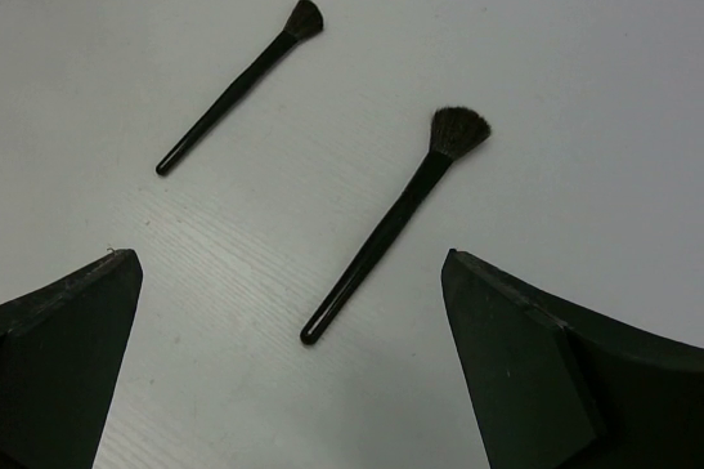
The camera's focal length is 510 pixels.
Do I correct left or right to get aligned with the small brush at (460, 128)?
right
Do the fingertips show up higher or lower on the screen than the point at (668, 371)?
higher
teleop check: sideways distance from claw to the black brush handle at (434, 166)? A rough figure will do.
4 inches right
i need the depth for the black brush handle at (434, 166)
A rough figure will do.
about 13 inches
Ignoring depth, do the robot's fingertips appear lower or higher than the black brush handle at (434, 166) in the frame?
lower
